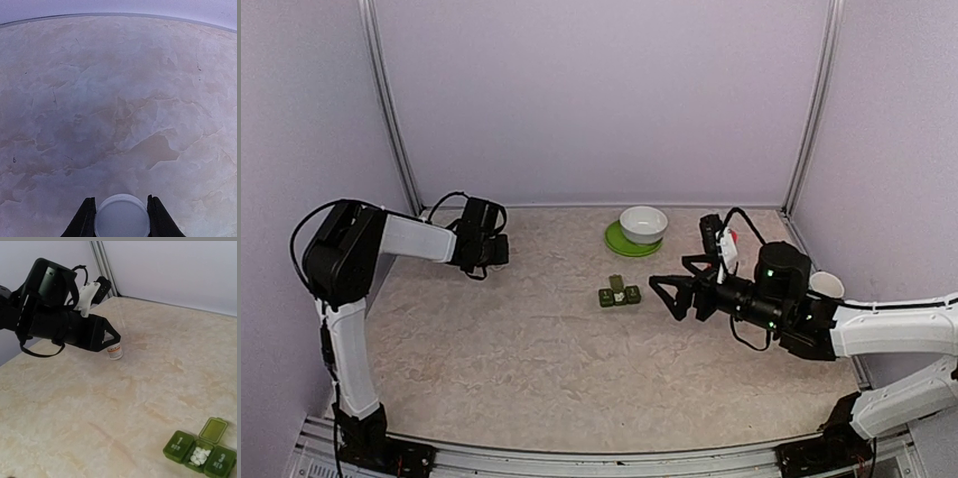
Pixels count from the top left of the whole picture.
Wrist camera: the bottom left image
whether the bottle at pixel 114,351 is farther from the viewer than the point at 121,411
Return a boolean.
true
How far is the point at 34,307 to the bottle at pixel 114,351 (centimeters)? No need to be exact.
It comes to 22 centimeters.
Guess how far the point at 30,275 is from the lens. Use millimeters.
The depth is 359 millimeters.
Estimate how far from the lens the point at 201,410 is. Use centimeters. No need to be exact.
It's roughly 38 centimeters from the lens.
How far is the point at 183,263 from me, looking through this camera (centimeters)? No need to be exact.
Close to 63 centimeters.
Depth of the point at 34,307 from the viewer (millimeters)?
Estimated at 372 millimeters.
